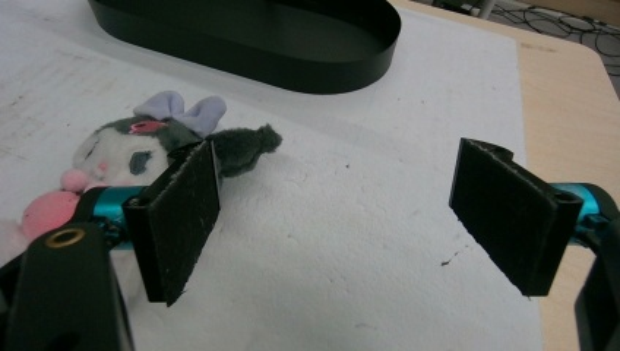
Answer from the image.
Q: Not the pixel distance, the real one: how far is the spot at pixel column 94, row 148 from the spot at pixel column 307, row 211?
A: Approximately 111 mm.
Q: Quick sanity check: the spot at pixel column 265, row 117 more than 110 mm out from the camera? Return a boolean.
A: True
Q: Is the camera more than 1300 mm away from the spot at pixel column 597, row 35? Return a boolean.
A: True
